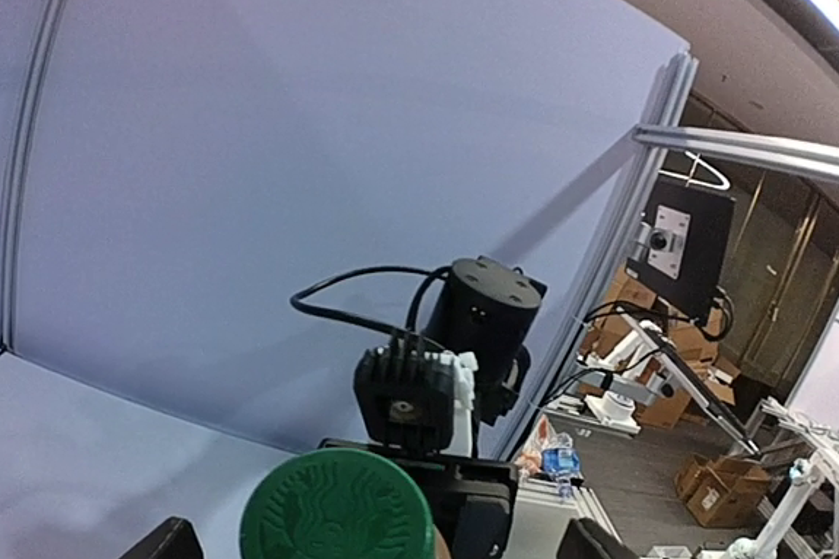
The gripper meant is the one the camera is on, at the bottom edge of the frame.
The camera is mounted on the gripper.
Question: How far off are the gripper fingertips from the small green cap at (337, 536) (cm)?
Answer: 1.0 centimetres

